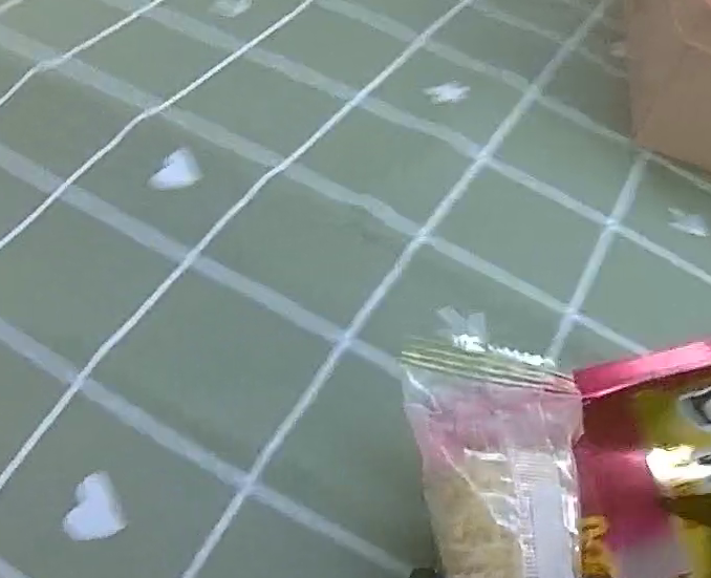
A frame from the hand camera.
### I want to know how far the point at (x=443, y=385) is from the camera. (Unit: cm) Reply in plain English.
Looking through the camera, the point at (x=443, y=385) is about 16.1 cm away.

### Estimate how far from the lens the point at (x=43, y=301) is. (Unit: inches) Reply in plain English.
The distance from the camera to the point at (x=43, y=301) is 7.9 in.

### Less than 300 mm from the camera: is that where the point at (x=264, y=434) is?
Yep

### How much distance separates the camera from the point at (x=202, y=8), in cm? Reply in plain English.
The estimated depth of the point at (x=202, y=8) from the camera is 30.0 cm.

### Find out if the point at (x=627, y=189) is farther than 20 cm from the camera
Yep

